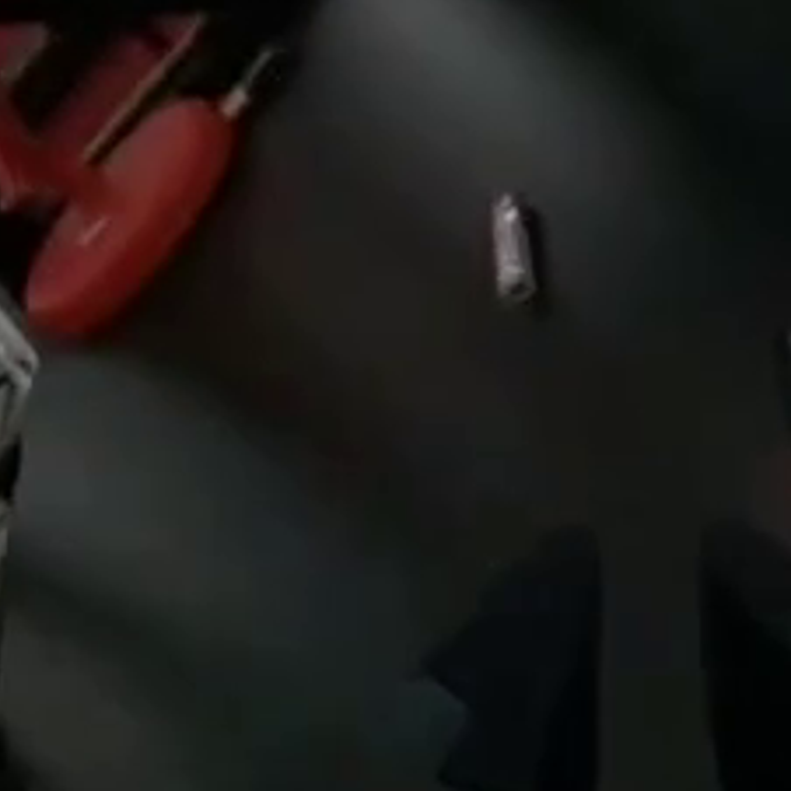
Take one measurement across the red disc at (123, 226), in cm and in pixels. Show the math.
Actual size ≈ 14.0 cm
Edge pixels: (42, 327), (216, 112)
Size in the image = √((216 − 42)² + (327 − 112)²) = 277 px
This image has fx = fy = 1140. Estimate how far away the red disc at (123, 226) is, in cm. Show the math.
Distance = focal length × actual size ÷ size in the image = 1140 × 14.0 ÷ 277 = 57.6 cm
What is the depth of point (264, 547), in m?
0.35
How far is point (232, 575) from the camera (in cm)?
35.7
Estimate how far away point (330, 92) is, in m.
0.53
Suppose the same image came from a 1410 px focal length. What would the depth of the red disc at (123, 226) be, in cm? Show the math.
Distance = focal length × actual size ÷ size in the image = 1410 × 14.0 ÷ 277 = 71.3 cm
